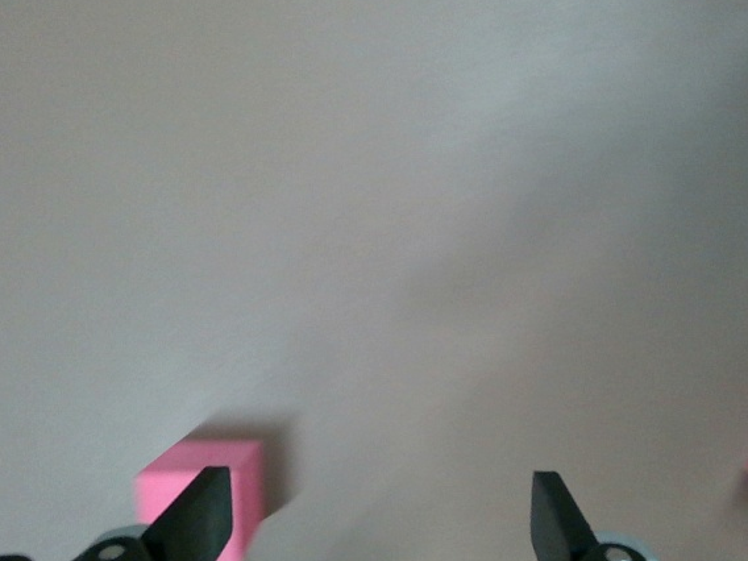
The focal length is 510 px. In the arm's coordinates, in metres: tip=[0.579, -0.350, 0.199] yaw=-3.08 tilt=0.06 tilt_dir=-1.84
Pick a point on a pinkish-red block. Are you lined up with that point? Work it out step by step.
Pinkish-red block: pixel (166, 477)
Where the gripper would land: (396, 381)
Gap right in the picture ≈ -0.141 m
Gap up in the picture ≈ -0.047 m
Picture right, in the arm's axes = (cos(yaw), sin(yaw)) = (cos(-3.08), sin(-3.08)) = (-0.998, -0.062)
Picture up, in the arm's axes = (-sin(yaw), cos(yaw)) = (0.062, -0.998)
Move = gap right · picture right + gap up · picture up = -0.141 · (-0.998, -0.062) + (-0.047) · (0.062, -0.998) = (0.138, 0.056) m
Goal = tip + move = (0.579, -0.350) + (0.138, 0.056) = (0.717, -0.294) m
Distance to move = √(0.138² + 0.056²) = 0.149 m
Lined up (within 0.02 m)? 0.149 ≥ 0.02, so no
